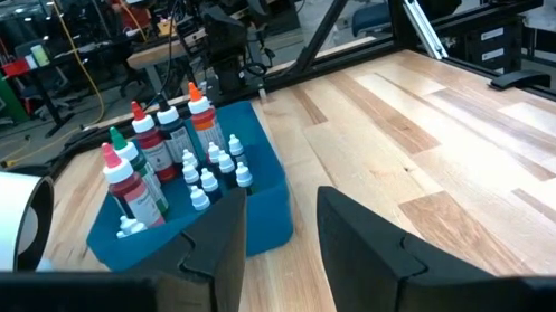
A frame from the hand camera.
Need to know: does aligning with the small bottle @ column 209, row 183 require a leftward move of the jaws? Yes or no? Answer: yes
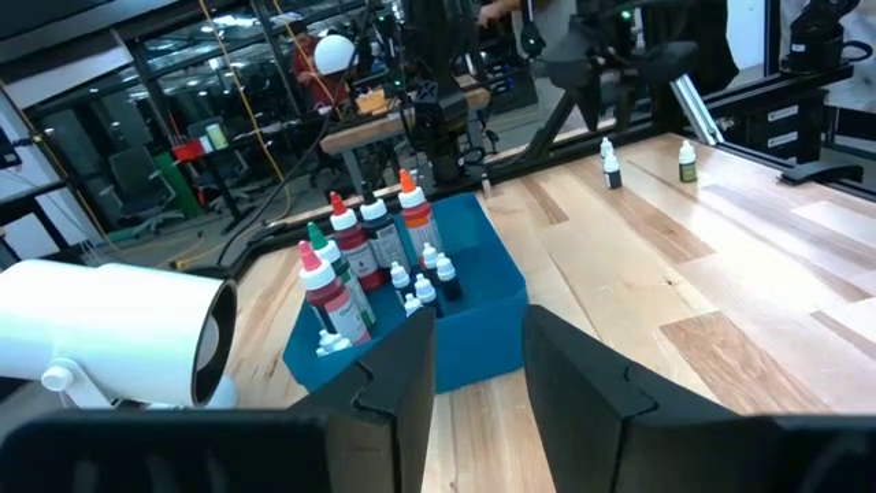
Need to know: does aligning with the pink-labelled bottle @ column 330, row 299 require a leftward move of the jaws? Yes or no? Answer: yes
